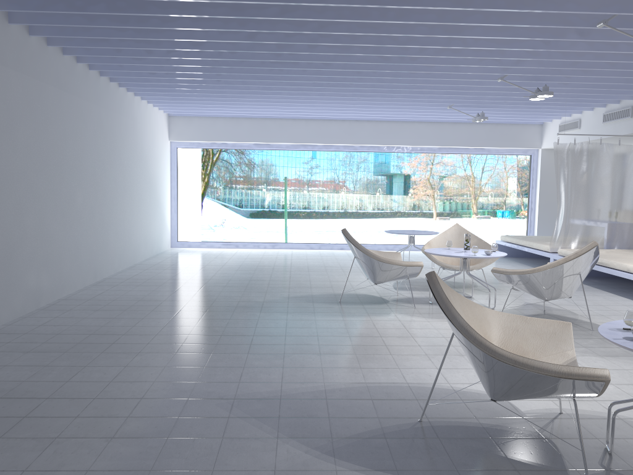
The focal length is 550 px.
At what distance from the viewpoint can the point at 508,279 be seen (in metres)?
4.88

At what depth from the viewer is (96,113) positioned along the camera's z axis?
21.3ft

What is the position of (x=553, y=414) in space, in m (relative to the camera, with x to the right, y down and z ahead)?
(1.23, 0.92, 2.85)

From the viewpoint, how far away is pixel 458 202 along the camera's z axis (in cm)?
1221

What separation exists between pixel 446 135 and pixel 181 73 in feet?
18.1

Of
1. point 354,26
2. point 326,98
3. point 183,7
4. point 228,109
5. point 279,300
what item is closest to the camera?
point 183,7

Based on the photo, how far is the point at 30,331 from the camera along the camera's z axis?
14.1 ft

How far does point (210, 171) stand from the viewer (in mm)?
11967

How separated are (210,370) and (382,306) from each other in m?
2.40

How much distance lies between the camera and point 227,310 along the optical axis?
513 centimetres

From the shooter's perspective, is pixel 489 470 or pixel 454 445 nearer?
pixel 489 470

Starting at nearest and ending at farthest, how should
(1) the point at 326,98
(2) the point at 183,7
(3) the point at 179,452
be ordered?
(3) the point at 179,452
(2) the point at 183,7
(1) the point at 326,98

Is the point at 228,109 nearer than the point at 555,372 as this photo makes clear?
No

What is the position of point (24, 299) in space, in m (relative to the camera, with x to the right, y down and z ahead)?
(-2.57, 0.54, 4.83)

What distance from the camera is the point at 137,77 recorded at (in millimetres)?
6597

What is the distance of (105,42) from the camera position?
17.1 feet

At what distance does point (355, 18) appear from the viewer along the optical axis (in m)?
4.25

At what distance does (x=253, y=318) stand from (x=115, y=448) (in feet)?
8.18

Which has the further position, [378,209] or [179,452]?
[378,209]

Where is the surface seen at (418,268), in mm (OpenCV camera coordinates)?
(988, 296, 5295)

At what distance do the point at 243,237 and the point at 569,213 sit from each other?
22.3 feet

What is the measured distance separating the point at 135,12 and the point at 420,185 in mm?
8802

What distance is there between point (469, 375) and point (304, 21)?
309 cm
